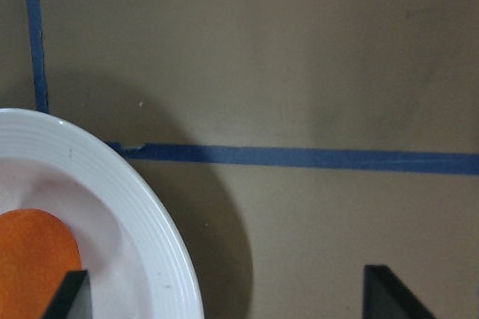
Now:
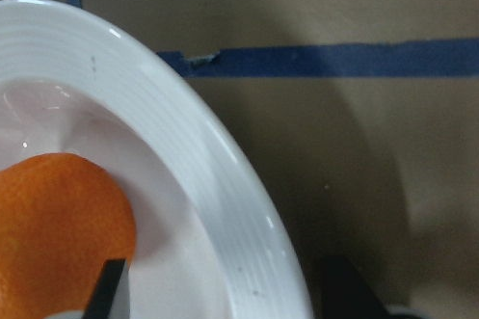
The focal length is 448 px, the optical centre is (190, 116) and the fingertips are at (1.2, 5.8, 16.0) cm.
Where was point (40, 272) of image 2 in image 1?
[29, 287]
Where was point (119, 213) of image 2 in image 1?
[73, 248]
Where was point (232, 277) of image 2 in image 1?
[154, 279]
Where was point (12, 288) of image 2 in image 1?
[10, 298]
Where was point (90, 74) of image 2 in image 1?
[66, 159]
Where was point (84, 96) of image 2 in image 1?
[56, 171]
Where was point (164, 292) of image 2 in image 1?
[98, 305]
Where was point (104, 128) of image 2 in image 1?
[59, 191]
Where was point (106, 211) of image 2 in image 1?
[65, 247]
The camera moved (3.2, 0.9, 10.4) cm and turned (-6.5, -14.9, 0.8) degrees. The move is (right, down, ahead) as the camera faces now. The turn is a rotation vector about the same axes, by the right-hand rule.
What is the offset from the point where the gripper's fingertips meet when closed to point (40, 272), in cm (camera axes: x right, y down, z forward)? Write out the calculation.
Same point in image 1: (29, 287)
Lens distortion: small
With the camera's turn undone = (29, 287) rotated by (6.5, 14.9, -0.8) degrees = (157, 225)
Shift in x = 157 − 40 = 117 px
Pixels from centre = 157 − 190 = -33 px
Depth = (focal length × move right − pixels from centre × move ahead) / shift = (448 × 3.2 − (-33) × 10.4) / 117 = (1433.6 − (-343.2)) / 117 = 1776.8 / 117 = 15.2 cm
Right of the camera = (x − centre x) × depth / focal length = (40 − 190) × 15.2 / 448 = -5.1 cm
Down from the camera = (y − centre y) × depth / focal length = (272 − 116) × 15.2 / 448 = 5.3 cm
Offset = (right, down, depth) − fingertips = (-5.1, 5.3, 15.2) − (1.2, 5.8, 16.0) = (-6.3, -0.5, -0.8) cm
Would the fingertips close on that exact spot? no
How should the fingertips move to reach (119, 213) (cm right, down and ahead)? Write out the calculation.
Same point in image 1: (73, 248)
Lens distortion: small
With the camera's turn undone = (73, 248) rotated by (6.5, 14.9, -0.8) degrees = (195, 192)
Shift in x = 195 − 119 = 76 px
Pixels from centre = 195 − 190 = 5 px
Depth = (focal length × move right − pixels from centre × move ahead) / shift = (448 × 3.2 − 5 × 10.4) / 76 = (1433.6 − 52) / 76 = 1381.6 / 76 = 18.2 cm
Right of the camera = (x − centre x) × depth / focal length = (119 − 190) × 18.2 / 448 = -2.9 cm
Down from the camera = (y − centre y) × depth / focal length = (213 − 116) × 18.2 / 448 = 3.9 cm
Offset = (right, down, depth) − fingertips = (-2.9, 3.9, 18.2) − (1.2, 5.8, 16.0) = (-4.1, -1.9, 2.2) cm
Would the fingertips close on that exact spot? no
